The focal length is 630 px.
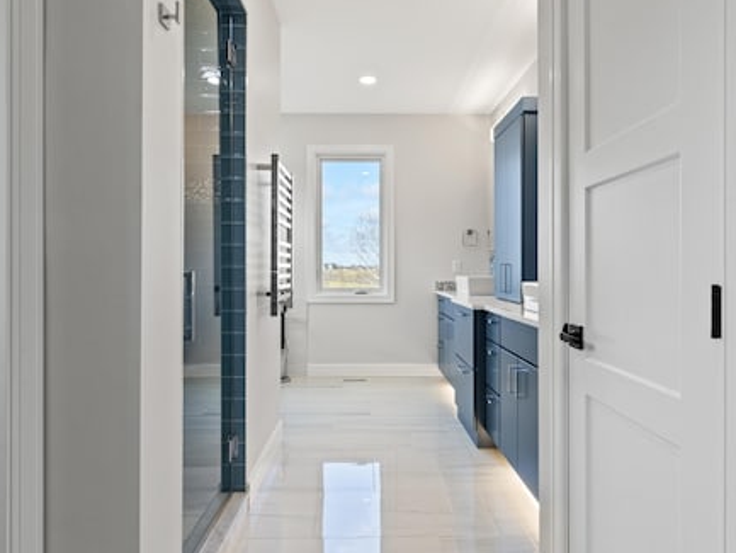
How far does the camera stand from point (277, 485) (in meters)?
3.08

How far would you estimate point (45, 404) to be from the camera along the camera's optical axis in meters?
1.34

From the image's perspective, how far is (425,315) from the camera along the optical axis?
6.16 metres

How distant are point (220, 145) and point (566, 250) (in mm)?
1588

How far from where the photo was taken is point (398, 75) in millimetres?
4965

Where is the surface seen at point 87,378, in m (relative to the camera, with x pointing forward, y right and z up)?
(1.38, -0.61, -0.22)

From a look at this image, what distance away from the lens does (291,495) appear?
2.95m

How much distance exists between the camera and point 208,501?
248cm

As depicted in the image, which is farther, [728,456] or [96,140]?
[96,140]

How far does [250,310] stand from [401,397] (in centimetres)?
259

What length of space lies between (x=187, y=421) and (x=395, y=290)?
13.4 ft

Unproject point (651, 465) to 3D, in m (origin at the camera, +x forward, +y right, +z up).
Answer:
(1.33, 0.60, -0.40)

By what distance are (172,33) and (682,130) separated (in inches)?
50.6

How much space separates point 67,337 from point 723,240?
50.9 inches

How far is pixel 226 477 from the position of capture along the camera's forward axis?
2.80 m

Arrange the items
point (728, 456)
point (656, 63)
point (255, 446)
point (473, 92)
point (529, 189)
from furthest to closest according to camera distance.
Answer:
point (473, 92), point (529, 189), point (255, 446), point (656, 63), point (728, 456)

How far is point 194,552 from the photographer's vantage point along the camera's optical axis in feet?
7.30

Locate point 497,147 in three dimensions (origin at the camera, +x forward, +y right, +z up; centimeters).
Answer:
(434, 90, 90)

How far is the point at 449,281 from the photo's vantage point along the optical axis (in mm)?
6081

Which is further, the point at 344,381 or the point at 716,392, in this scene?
the point at 344,381

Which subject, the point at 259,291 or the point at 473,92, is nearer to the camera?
the point at 259,291

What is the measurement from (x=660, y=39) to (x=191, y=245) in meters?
1.60

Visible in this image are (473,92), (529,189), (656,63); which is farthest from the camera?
(473,92)
